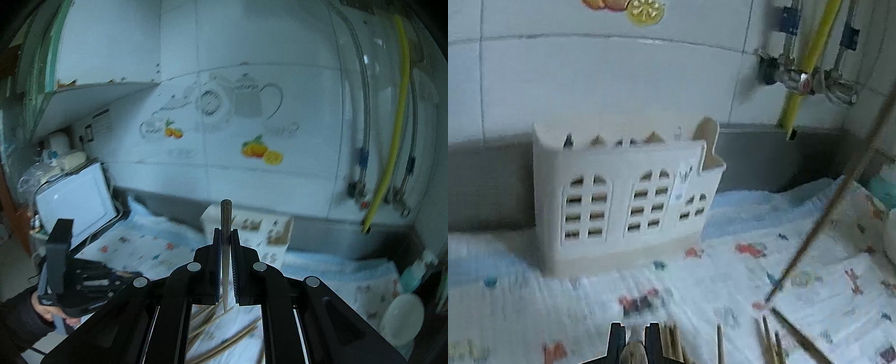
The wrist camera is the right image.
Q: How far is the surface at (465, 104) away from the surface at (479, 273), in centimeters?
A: 17.3
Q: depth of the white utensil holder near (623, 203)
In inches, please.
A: 12.3
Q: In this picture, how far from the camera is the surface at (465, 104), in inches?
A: 12.0
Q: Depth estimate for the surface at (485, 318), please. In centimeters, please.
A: 26.0
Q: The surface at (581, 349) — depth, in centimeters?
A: 25.6
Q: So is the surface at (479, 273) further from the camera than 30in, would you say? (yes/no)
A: No.
